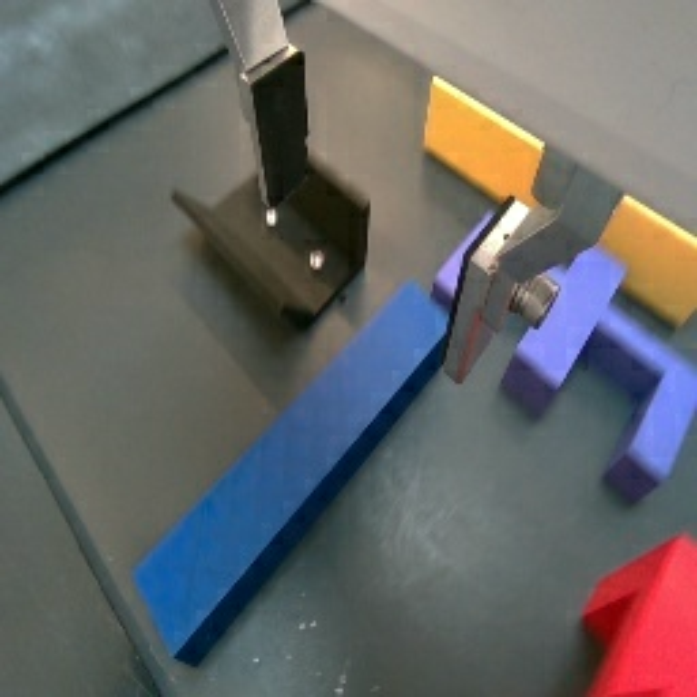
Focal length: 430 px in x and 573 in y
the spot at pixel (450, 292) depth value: 11.1 in
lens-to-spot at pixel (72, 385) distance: 11.1 in
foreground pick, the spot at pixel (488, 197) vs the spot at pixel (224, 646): the spot at pixel (224, 646)
